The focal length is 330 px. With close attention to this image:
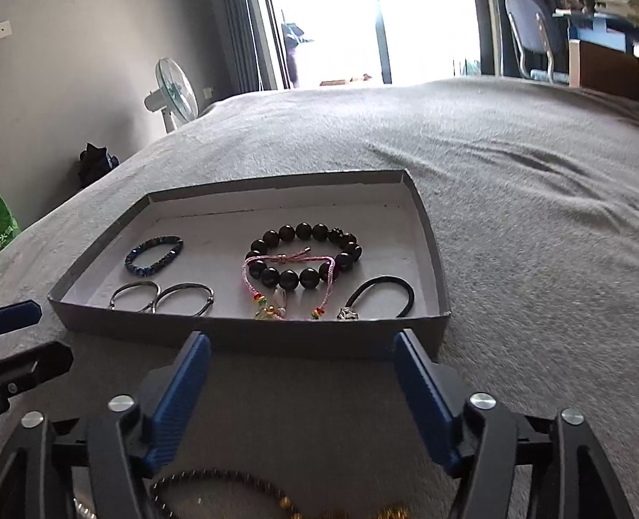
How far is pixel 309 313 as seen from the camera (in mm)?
220

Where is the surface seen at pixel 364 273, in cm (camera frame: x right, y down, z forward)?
(3.4, 1.0, 24.6)

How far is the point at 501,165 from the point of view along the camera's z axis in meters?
0.36

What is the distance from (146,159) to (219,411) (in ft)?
2.01

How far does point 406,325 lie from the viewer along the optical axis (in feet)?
0.53

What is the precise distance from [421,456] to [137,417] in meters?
0.13

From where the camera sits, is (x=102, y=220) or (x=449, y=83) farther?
(x=449, y=83)

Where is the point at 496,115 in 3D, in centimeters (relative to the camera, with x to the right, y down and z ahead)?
(36.4, -29.0, 55.7)

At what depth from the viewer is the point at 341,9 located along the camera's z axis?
217.1cm

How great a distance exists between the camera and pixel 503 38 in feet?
5.06

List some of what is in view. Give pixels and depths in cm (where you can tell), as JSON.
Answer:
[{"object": "white floor", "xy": [215, 256], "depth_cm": 28.7}, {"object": "pink braided cord bracelet", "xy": [333, 273]}, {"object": "grey bedspread", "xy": [544, 204], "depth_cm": 28.0}, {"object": "black elastic hair tie", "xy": [381, 298]}]

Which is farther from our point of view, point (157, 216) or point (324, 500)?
point (157, 216)

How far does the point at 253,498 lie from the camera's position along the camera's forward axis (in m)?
0.12

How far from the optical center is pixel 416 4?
186.3cm

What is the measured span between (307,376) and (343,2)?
9.612 feet

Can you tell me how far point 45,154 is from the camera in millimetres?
1084

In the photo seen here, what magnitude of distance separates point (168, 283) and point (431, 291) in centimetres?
21.0
